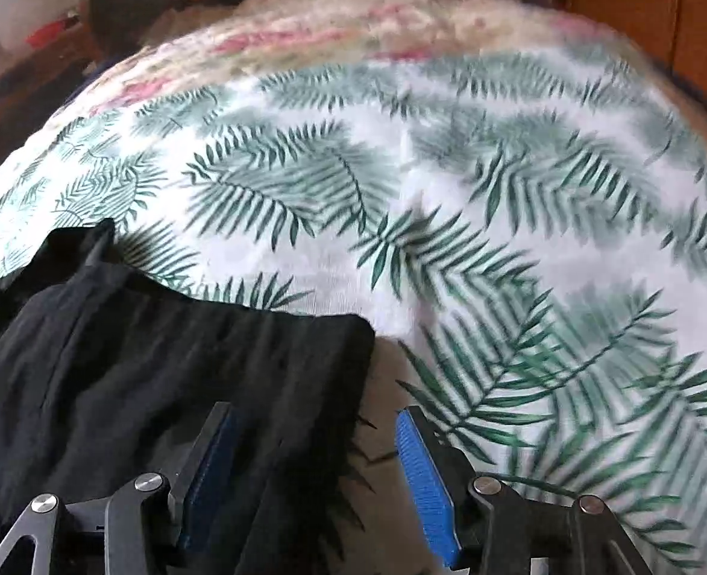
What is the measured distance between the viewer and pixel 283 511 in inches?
4.53

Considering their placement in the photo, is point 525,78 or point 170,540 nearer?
point 170,540

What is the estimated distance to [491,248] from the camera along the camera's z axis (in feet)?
0.67

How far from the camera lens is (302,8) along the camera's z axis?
0.94 metres

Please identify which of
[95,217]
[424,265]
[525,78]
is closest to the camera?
[424,265]

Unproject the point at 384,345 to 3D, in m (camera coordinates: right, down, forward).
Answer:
(0.015, 0.028, 0.178)

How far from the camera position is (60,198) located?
0.34 metres

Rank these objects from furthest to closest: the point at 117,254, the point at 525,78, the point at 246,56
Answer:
the point at 246,56, the point at 525,78, the point at 117,254

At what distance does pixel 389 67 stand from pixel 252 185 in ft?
0.94

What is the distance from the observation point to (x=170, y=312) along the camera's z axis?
0.577 feet

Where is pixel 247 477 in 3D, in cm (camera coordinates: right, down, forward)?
(-4.0, 7.2, 12.4)

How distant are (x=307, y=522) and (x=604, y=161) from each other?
30.5 cm

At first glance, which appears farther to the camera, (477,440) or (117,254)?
(117,254)

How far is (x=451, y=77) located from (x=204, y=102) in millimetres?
324

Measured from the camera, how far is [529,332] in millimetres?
170

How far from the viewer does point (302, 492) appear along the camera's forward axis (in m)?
0.12

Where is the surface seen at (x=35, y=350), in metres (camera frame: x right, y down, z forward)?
(-0.177, 0.032, 0.149)

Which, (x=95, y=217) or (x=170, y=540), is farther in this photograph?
(x=95, y=217)

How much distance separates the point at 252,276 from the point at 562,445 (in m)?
0.19

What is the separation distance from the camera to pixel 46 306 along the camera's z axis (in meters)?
0.17

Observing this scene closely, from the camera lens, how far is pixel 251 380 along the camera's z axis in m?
0.15

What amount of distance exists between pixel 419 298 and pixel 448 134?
0.17 metres

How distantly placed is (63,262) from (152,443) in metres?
0.20
